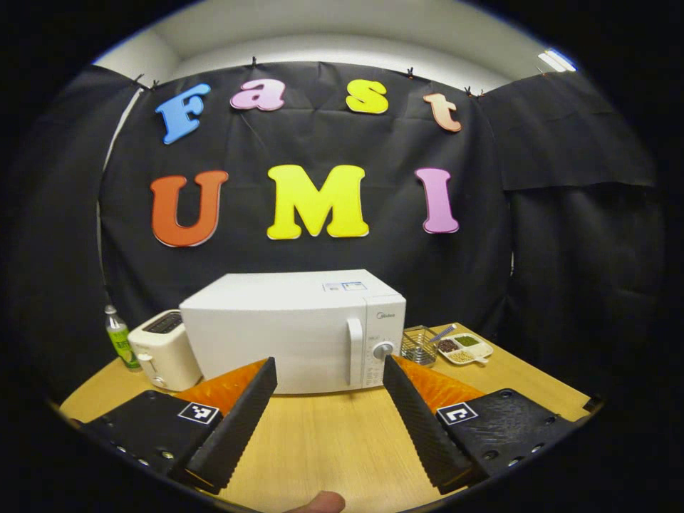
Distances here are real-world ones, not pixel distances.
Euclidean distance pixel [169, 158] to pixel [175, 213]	26.7 cm
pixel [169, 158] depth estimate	61.0 cm
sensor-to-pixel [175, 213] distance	63.6 cm
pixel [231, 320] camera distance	33.3 cm
